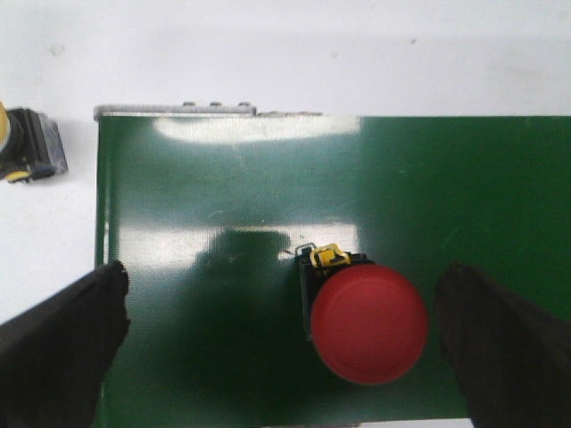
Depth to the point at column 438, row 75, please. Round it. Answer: Estimated at 30 cm.
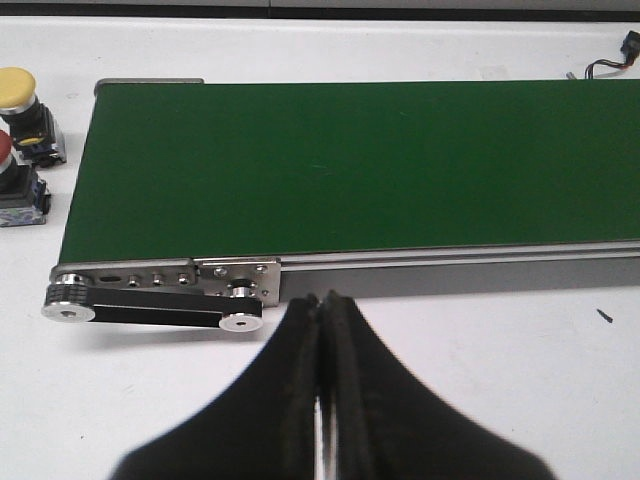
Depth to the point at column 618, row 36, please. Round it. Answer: Estimated at 56 cm.
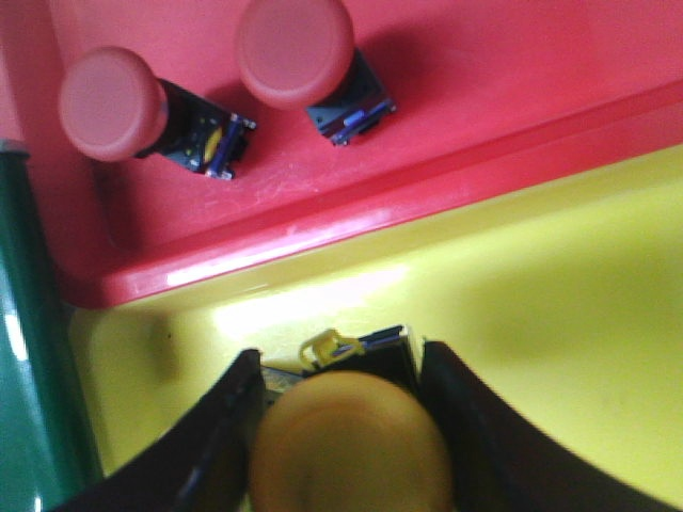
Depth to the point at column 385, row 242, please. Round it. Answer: Estimated at 21 cm.
